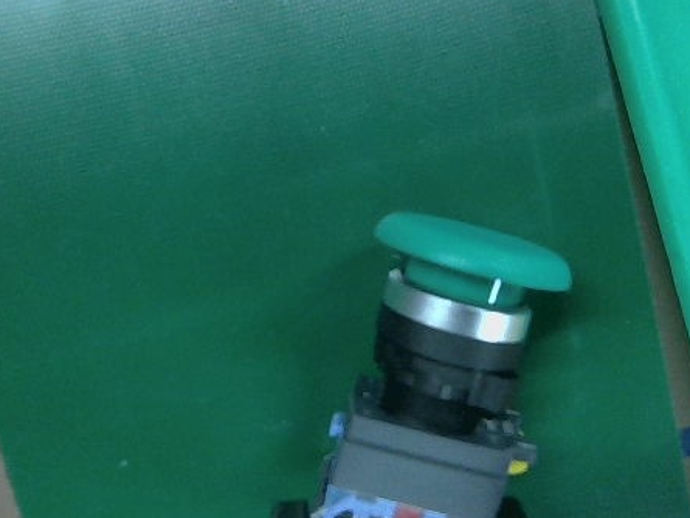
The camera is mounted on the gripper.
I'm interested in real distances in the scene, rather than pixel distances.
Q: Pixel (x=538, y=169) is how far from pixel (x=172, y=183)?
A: 79 millimetres
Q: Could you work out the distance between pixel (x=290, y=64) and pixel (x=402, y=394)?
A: 73 millimetres
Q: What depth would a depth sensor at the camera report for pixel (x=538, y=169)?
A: 155 millimetres
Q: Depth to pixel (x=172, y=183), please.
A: 157 millimetres
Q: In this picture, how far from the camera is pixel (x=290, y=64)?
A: 154 millimetres
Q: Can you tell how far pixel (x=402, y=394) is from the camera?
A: 138 millimetres
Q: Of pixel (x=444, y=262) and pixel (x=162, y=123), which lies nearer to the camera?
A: pixel (x=444, y=262)
